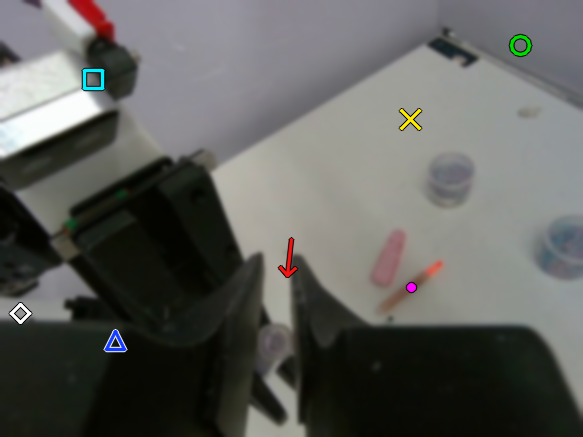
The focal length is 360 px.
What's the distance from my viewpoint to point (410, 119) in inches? about 24 inches
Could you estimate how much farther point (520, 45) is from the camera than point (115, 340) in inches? about 22 inches
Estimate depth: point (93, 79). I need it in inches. about 4 inches
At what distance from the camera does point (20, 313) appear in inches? about 15 inches
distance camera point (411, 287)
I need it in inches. about 18 inches
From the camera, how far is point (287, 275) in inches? about 21 inches
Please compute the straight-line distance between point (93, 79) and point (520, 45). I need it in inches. about 28 inches
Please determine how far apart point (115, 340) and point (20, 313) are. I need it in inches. about 17 inches
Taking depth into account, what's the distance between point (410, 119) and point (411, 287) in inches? about 12 inches
